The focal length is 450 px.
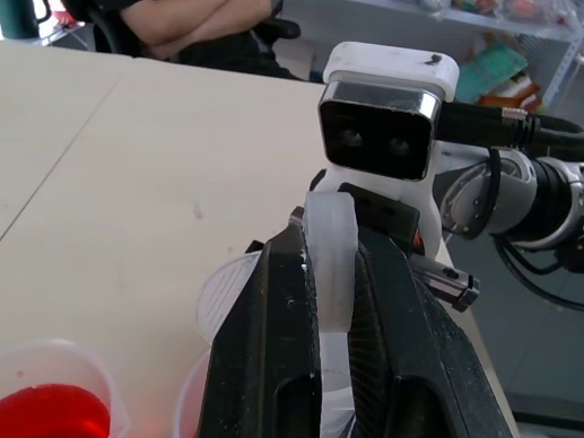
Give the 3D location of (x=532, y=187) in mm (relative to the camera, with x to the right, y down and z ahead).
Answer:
(151, -20, 284)

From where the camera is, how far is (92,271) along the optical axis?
33.4cm

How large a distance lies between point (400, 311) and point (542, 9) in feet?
5.041

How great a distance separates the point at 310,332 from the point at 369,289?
14 mm

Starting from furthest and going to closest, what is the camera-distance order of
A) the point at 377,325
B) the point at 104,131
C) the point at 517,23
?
the point at 517,23 > the point at 104,131 > the point at 377,325

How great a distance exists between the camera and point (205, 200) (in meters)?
0.416

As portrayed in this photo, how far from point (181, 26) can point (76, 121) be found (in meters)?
0.565

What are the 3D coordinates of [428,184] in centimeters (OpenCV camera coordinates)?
(5.7, -1.5, 18.9)

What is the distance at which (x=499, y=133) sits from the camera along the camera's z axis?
0.488ft

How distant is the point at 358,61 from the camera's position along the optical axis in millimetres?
151

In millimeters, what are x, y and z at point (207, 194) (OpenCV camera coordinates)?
(-82, -23, 424)

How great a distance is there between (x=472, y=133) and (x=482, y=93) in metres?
1.447

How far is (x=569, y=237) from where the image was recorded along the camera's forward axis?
30.8 cm

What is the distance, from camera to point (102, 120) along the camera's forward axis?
1.636 ft

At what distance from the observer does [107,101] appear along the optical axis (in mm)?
535

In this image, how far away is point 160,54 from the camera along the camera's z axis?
987 mm

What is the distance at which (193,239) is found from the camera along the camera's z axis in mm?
374

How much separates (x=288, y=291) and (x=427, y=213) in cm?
13.7

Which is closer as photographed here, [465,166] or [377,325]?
[377,325]

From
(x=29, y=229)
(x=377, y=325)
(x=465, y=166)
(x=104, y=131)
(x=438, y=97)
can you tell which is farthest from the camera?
(x=104, y=131)

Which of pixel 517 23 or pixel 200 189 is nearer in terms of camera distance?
pixel 200 189

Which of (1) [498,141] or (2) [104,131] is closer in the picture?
(1) [498,141]

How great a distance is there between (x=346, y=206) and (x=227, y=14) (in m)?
1.041
